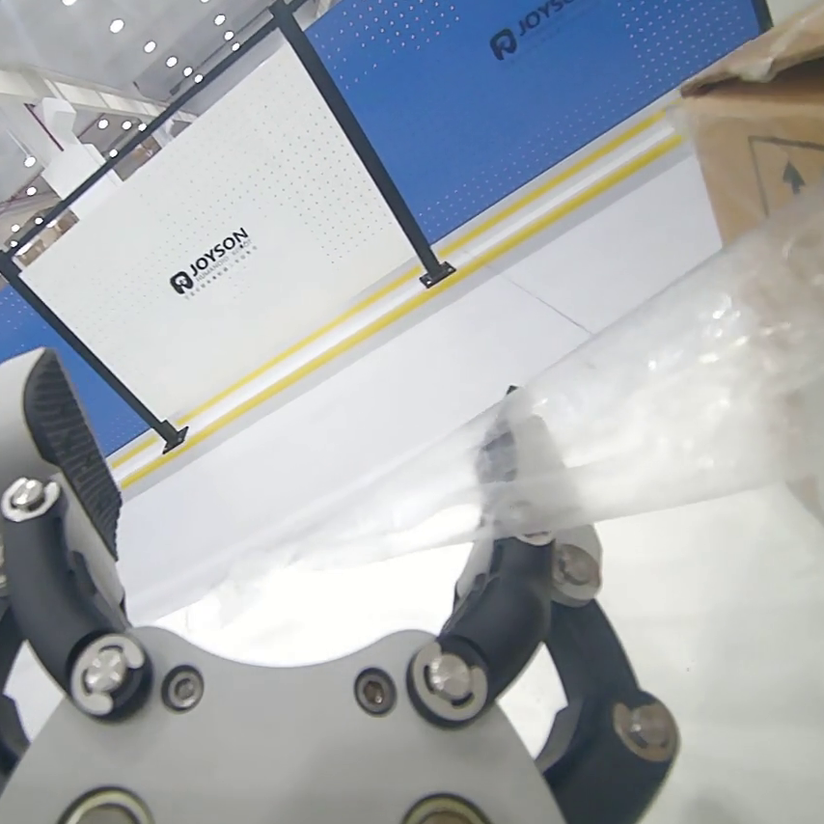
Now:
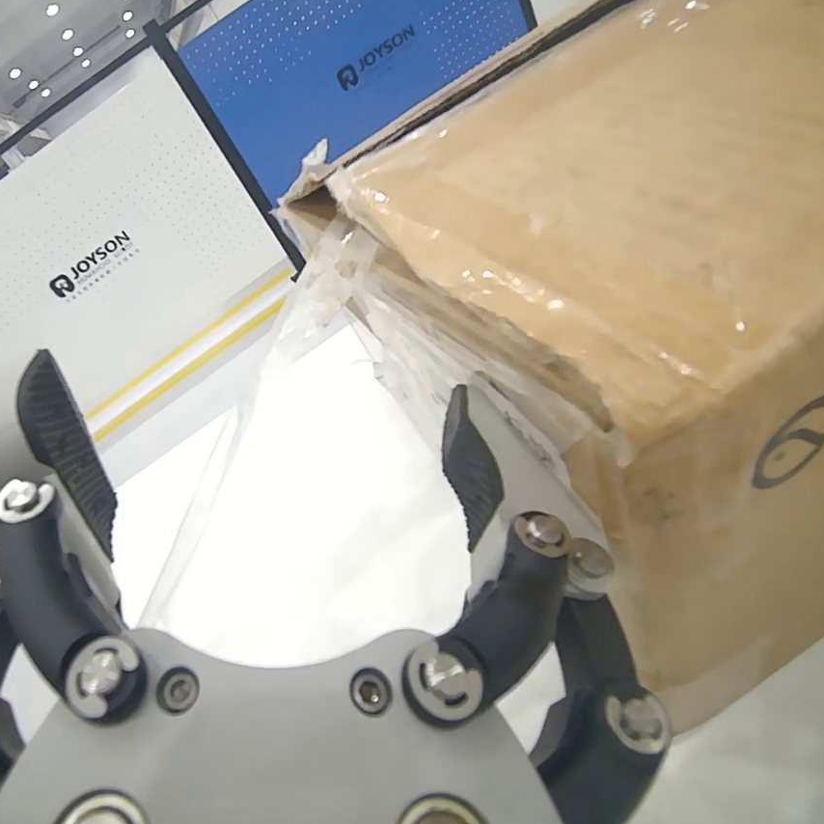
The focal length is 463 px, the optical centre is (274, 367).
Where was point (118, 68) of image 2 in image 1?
[246, 53]
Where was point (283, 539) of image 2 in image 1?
out of view
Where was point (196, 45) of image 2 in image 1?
[326, 22]
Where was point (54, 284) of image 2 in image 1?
[174, 280]
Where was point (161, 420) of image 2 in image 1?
[266, 425]
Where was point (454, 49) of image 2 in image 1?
[649, 4]
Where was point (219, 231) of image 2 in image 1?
[344, 225]
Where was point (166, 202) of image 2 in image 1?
[289, 195]
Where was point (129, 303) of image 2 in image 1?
[246, 300]
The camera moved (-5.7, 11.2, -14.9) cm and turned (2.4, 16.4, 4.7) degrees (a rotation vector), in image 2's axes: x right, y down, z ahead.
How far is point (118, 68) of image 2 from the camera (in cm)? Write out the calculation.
Match in image 1: (246, 53)
Lens distortion: too large to triangulate
Estimated depth ≈ 172.2 cm
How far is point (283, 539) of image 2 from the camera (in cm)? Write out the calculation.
Match in image 1: out of view, so can't triangulate
Estimated depth ≈ 30.1 cm
